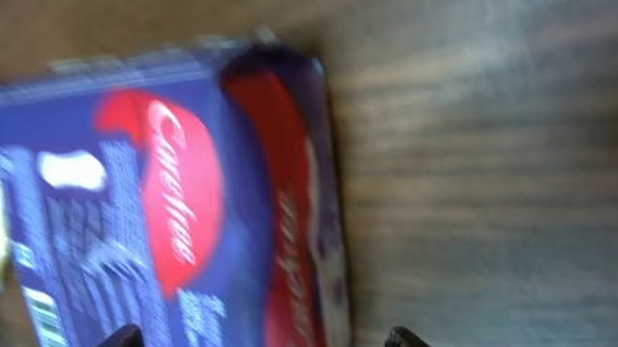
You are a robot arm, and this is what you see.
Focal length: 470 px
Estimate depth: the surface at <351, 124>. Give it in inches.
6.1 in
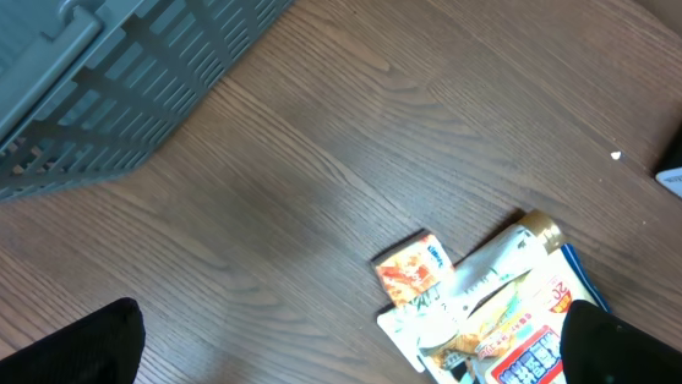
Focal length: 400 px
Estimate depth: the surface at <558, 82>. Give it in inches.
18.2 in
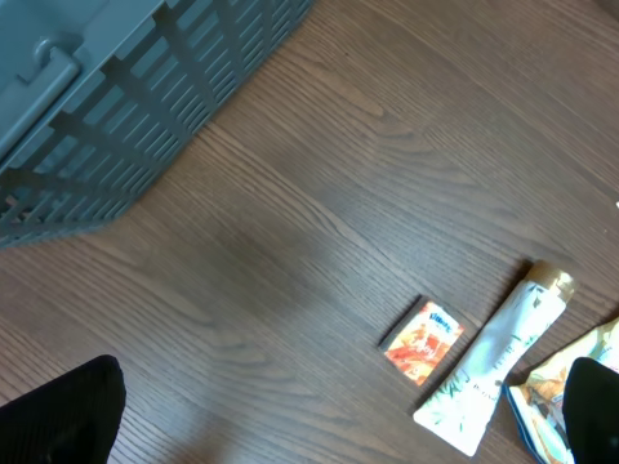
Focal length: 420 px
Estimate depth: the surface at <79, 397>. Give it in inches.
3.1 in
